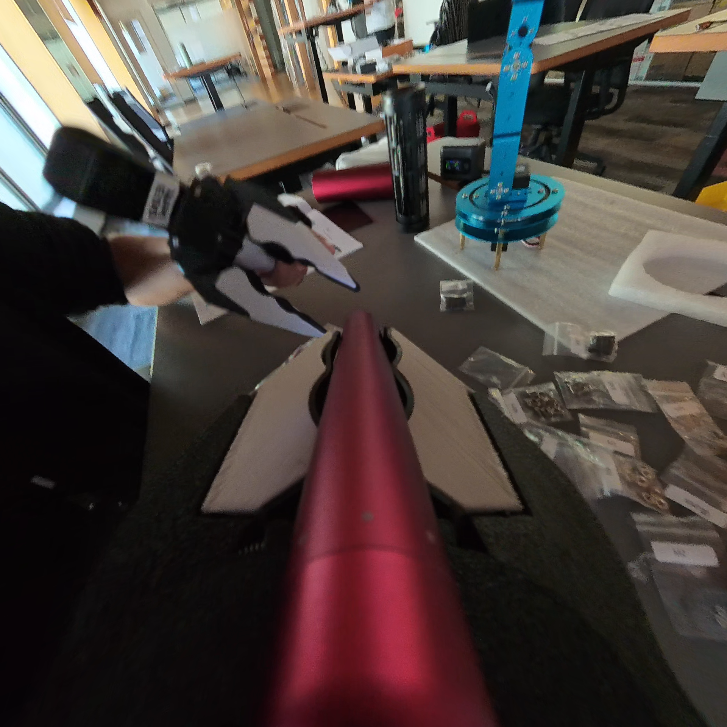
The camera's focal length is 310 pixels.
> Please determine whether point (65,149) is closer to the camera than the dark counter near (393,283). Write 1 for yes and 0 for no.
1
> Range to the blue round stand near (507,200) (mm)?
around 357 millimetres
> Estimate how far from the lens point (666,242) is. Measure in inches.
around 14 inches
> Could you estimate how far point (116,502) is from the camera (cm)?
around 27 centimetres
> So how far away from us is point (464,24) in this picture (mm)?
around 2760 millimetres
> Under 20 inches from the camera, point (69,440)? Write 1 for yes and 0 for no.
1
